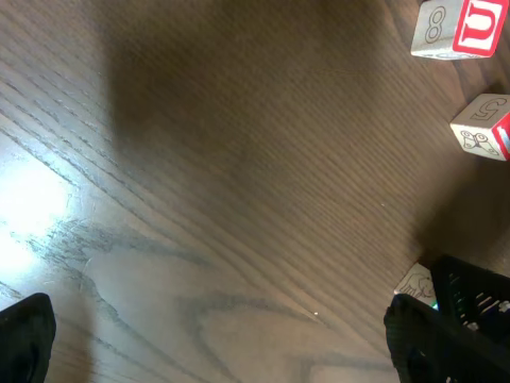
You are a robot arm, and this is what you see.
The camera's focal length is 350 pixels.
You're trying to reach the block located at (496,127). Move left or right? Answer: I'm going with right.
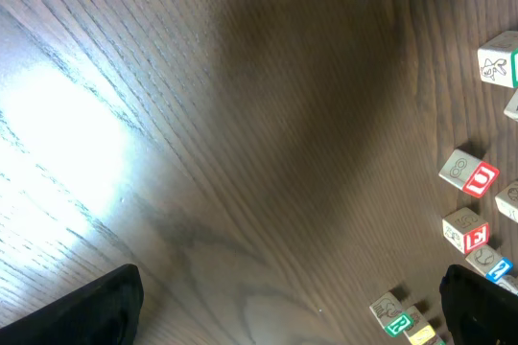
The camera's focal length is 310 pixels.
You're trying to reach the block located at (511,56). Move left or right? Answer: I'm going with right.
